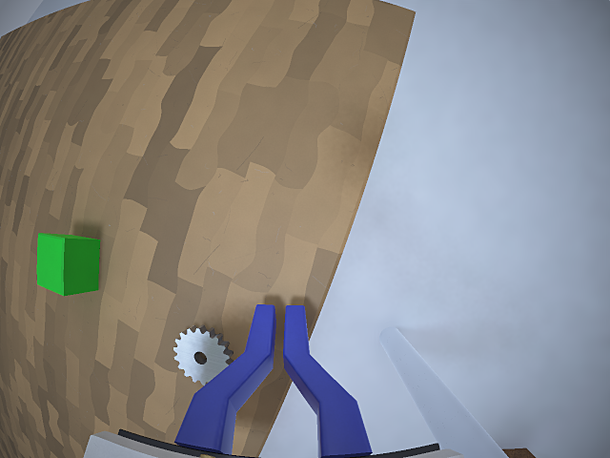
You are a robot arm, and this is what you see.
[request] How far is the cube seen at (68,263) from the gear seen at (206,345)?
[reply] It's about 3.9 inches.
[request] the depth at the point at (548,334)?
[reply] Approximately 37.4 inches.
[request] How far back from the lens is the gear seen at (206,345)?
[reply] It's roughly 5.3 inches from the lens.
